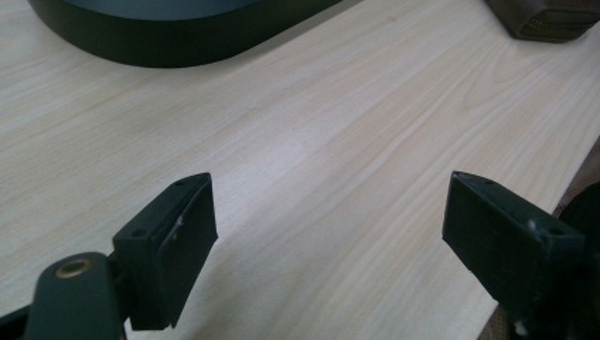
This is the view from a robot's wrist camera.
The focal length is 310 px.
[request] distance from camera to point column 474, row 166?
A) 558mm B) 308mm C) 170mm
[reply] C
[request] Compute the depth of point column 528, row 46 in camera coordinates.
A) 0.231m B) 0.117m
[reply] A
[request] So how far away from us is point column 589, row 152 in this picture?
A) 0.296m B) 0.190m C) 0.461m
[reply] B
